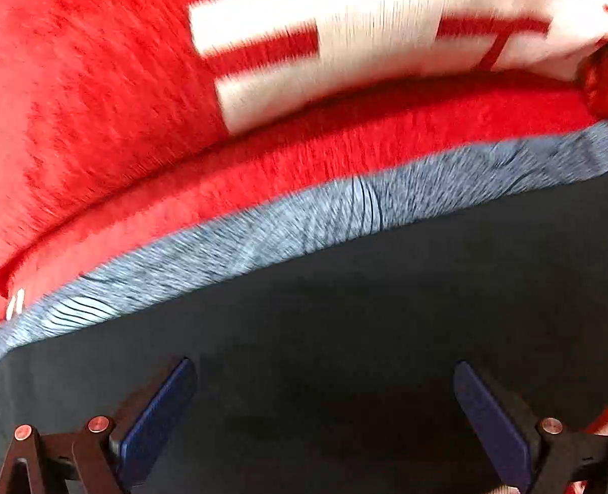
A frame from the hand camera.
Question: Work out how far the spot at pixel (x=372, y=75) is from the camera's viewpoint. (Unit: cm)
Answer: Roughly 14.5 cm from the viewpoint.

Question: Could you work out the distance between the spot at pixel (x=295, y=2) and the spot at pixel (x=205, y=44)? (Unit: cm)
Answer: ~3.9 cm

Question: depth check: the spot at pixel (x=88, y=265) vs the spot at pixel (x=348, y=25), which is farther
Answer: That's the spot at pixel (x=88, y=265).

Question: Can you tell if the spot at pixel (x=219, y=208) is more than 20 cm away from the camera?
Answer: no

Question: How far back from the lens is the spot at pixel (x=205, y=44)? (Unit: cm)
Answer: It's roughly 10.3 cm from the lens.

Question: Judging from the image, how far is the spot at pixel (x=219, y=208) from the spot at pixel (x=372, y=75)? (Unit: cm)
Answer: The distance is about 11.0 cm.

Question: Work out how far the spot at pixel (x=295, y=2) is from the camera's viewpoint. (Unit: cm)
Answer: About 9.7 cm from the camera.

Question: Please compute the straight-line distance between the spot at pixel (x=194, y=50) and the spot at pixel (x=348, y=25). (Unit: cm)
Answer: ~6.5 cm

